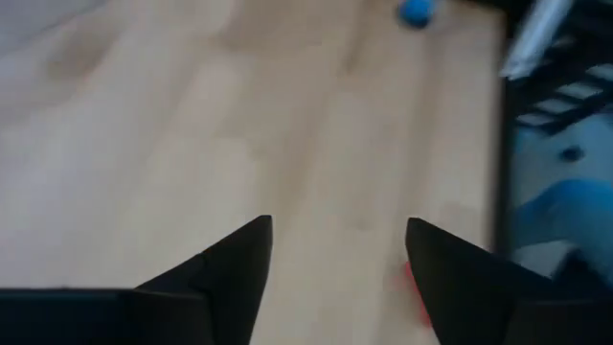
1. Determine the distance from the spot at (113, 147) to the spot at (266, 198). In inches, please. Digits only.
5.9
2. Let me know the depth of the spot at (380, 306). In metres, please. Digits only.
0.267
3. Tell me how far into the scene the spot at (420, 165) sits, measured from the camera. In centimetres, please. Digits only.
32.1
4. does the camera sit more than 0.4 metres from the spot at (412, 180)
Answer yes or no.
No.
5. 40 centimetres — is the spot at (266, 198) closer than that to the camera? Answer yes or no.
Yes.
